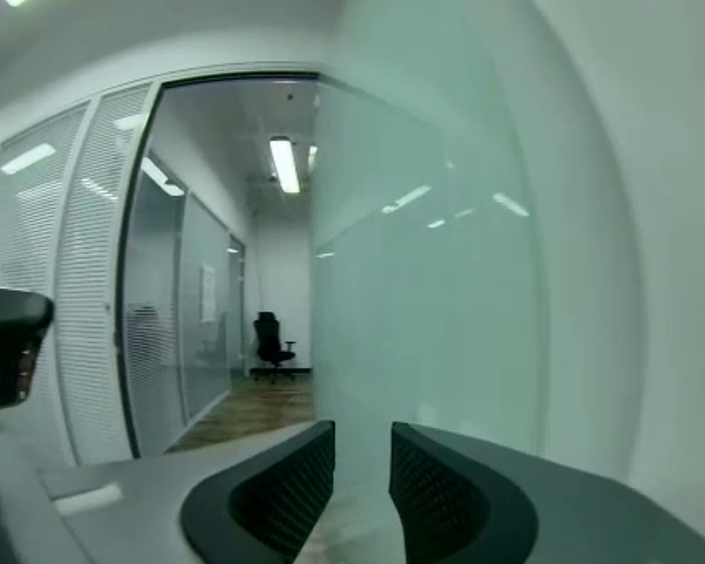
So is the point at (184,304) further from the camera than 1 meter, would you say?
yes
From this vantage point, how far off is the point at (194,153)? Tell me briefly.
1.88 meters from the camera.
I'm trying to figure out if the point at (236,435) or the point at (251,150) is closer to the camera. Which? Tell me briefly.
It's the point at (236,435).
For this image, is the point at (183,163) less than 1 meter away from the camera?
no
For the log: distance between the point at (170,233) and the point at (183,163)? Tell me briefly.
Just about 0.57 meters.
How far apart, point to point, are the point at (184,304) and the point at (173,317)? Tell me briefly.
~0.20 meters
